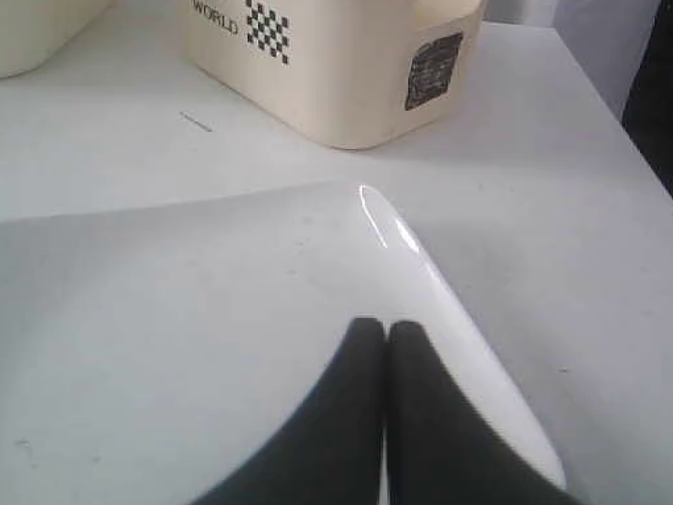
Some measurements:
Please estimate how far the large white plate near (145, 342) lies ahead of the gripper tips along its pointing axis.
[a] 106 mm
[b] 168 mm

[b]

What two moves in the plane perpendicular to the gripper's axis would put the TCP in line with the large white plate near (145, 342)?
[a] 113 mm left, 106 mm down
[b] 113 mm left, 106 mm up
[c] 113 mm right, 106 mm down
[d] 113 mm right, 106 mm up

[a]

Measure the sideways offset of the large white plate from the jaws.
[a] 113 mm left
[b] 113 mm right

[a]

